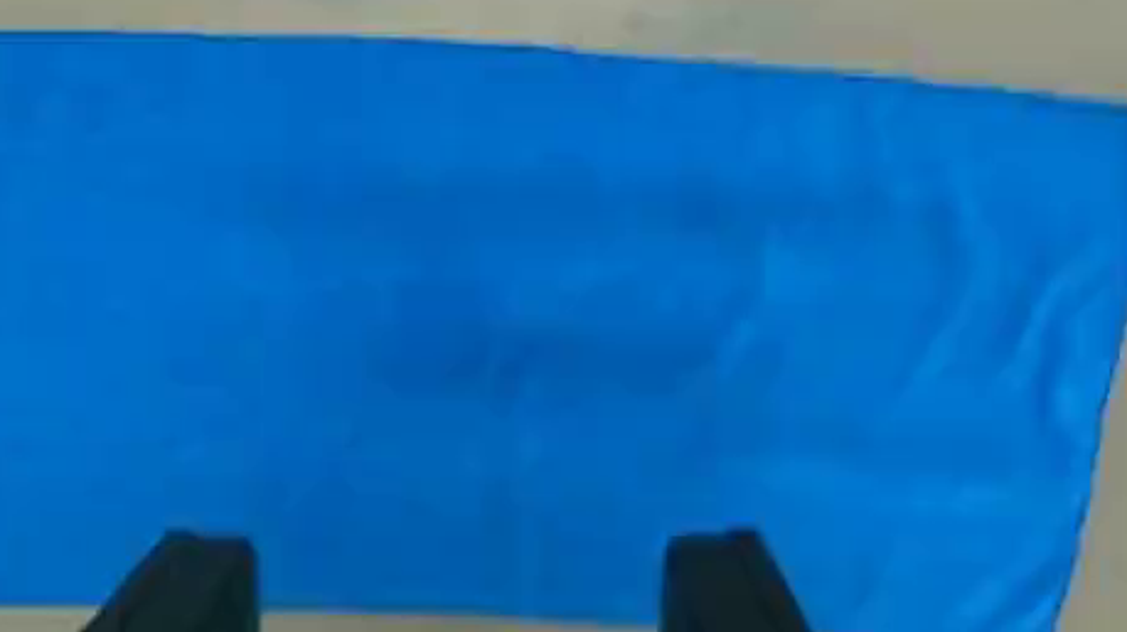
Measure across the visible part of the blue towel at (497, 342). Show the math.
Physical size ≈ 33.9 cm
Endpoints: (489, 613), (506, 47)
Size in pixels = √((506 - 489)² + (613 - 47)²) = 566 px
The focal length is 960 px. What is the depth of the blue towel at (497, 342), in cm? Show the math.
Distance = focal length · physical size / size in pixels = 960 · 33.9 / 566 = 57.5 cm
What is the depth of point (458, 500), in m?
0.569
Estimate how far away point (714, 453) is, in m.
0.565
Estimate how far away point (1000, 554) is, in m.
0.583
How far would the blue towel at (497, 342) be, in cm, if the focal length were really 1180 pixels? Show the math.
Distance = focal length · physical size / size in pixels = 1180 · 33.9 / 566 = 70.7 cm
